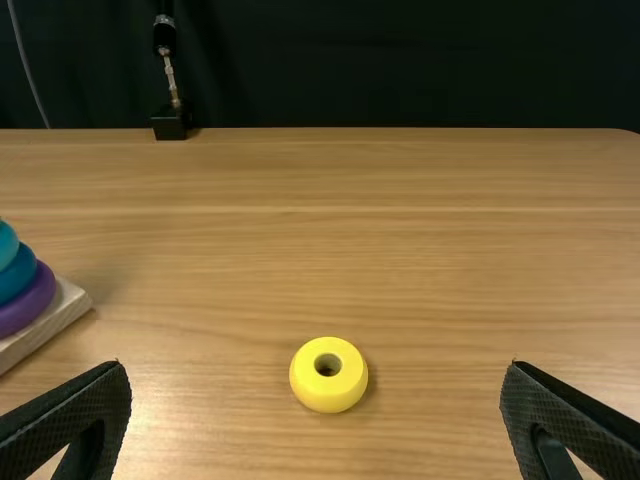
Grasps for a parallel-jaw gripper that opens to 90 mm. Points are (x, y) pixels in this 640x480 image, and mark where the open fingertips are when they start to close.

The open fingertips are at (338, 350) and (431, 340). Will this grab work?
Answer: No

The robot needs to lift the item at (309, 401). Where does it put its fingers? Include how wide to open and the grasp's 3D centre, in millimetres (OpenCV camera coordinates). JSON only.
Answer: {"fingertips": [[274, 380], [383, 384]], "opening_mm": 70, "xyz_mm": [10, 90, 248]}

